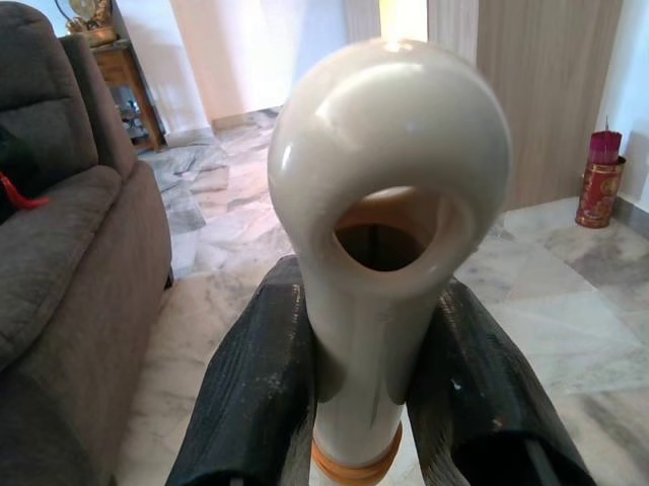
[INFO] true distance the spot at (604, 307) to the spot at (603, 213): 389 mm
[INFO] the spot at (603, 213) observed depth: 1287 mm
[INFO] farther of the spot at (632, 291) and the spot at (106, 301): the spot at (632, 291)
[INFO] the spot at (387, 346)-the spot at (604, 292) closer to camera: the spot at (387, 346)
